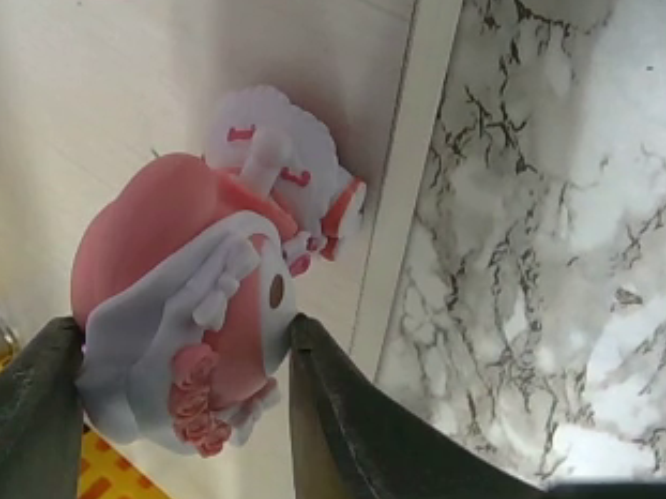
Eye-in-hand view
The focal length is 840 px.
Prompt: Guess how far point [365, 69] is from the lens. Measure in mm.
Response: It's about 141 millimeters away.

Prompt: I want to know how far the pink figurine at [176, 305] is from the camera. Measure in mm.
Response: It's about 124 millimeters away.

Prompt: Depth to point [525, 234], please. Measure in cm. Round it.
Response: I'd say 23 centimeters.

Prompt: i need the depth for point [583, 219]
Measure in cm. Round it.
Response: About 22 centimeters from the camera.

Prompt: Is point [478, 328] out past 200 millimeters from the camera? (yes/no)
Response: Yes.

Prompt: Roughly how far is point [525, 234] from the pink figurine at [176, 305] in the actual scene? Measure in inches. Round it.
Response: 5 inches

